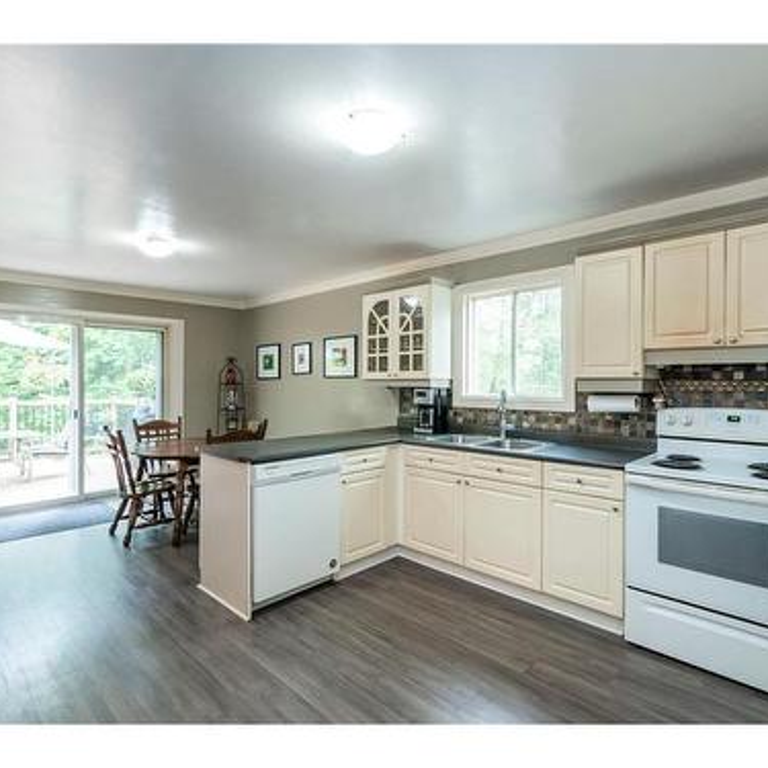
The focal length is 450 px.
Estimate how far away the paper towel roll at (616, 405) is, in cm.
269.3
